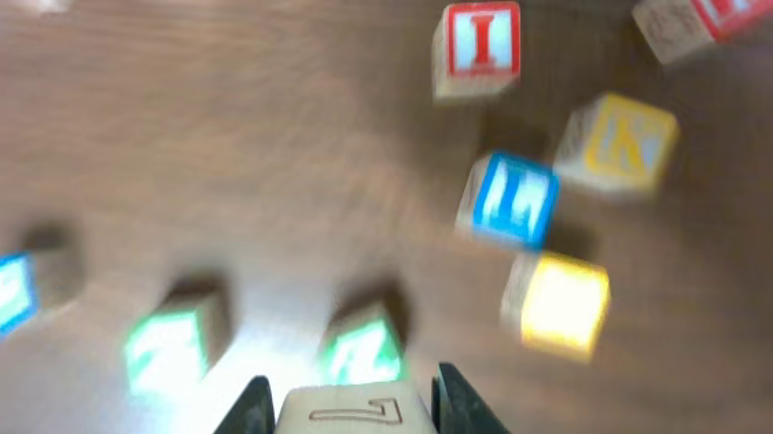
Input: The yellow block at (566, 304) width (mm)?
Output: 33mm
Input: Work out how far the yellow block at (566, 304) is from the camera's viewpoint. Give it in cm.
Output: 18.7cm
